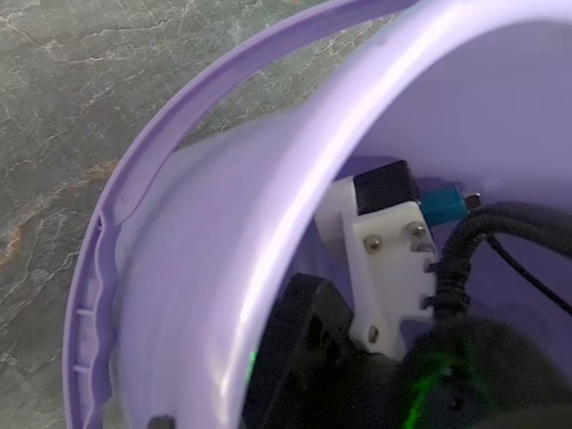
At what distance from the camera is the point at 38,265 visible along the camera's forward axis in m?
0.256

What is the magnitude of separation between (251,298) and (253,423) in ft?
0.253

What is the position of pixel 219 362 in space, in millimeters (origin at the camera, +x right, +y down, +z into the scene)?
(-11, 22, 72)

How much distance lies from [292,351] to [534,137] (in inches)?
3.94

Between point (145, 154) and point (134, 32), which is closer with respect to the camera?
point (145, 154)

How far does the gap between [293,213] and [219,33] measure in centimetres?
33.4

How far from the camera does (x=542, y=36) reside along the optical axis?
11.9 centimetres

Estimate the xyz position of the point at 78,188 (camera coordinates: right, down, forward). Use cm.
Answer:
(-14.0, -1.6, 28.1)

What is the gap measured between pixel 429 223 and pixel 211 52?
0.789ft

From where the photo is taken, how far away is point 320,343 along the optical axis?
156 millimetres

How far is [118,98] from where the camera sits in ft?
1.025

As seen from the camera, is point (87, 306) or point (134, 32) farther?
point (134, 32)

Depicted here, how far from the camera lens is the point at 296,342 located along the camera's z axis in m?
0.149

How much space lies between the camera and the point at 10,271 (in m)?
0.248

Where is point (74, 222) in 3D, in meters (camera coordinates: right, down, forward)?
(-0.139, 0.005, 0.273)

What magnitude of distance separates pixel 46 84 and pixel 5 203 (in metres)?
0.089

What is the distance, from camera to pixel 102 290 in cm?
14.2

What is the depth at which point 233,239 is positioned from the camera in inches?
3.00

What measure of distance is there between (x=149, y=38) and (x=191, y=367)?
323 millimetres

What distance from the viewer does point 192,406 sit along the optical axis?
0.072 m
